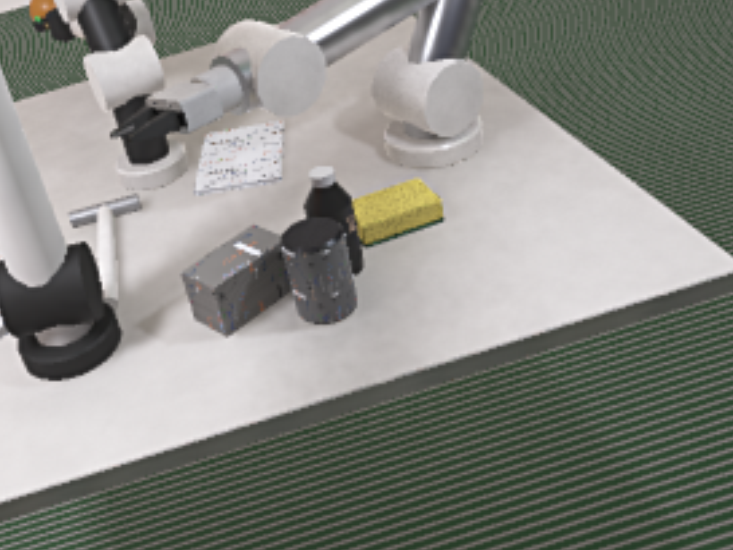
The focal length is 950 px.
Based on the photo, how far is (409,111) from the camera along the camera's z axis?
4.472ft

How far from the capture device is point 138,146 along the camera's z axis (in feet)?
4.811

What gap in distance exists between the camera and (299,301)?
1.125 m

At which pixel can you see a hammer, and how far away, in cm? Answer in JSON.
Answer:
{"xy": [108, 237], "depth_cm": 133.6}

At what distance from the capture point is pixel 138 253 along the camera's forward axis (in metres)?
1.333

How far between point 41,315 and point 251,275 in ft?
0.831

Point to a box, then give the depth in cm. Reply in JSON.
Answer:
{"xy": [237, 280], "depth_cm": 112.3}

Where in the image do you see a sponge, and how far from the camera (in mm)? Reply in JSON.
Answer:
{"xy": [396, 213], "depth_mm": 1248}

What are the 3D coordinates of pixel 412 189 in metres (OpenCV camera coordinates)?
(0.059, -0.116, 1.292)

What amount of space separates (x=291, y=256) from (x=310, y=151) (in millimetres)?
458

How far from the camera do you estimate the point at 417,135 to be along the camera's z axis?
55.27 inches

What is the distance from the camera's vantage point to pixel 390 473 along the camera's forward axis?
193.7 centimetres

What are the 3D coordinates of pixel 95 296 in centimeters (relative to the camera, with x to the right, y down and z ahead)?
(-32.6, 2.6, 111.6)

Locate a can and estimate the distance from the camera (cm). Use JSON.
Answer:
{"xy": [320, 269], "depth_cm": 108.5}

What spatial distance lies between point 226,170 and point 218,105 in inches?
12.34

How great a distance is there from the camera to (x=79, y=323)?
1.107 m

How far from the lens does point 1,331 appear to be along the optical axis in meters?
1.207
